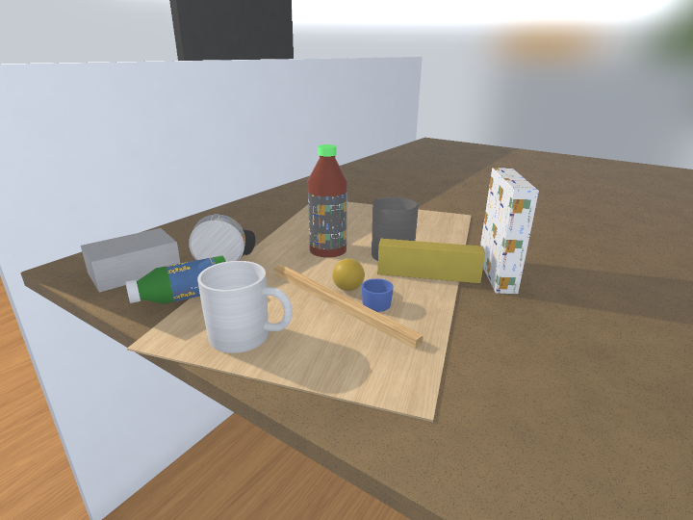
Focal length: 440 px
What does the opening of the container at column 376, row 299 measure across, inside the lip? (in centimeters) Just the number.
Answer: 3.9
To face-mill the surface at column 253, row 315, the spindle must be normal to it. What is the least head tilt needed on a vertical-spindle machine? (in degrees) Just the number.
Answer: 89
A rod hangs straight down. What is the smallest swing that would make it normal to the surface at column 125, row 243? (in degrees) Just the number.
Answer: 0
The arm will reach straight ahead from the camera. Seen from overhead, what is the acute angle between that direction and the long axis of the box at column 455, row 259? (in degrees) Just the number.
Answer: 80
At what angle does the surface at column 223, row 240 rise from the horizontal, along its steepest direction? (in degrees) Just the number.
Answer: 90
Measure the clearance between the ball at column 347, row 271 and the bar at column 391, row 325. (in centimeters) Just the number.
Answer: 1.3
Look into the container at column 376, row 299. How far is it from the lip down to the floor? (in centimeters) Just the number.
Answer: 2.2
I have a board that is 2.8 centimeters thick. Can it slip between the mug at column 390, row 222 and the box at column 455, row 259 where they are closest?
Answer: no
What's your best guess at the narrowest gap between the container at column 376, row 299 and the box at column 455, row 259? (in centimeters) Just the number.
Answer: 6.9
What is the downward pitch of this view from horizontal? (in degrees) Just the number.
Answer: 25
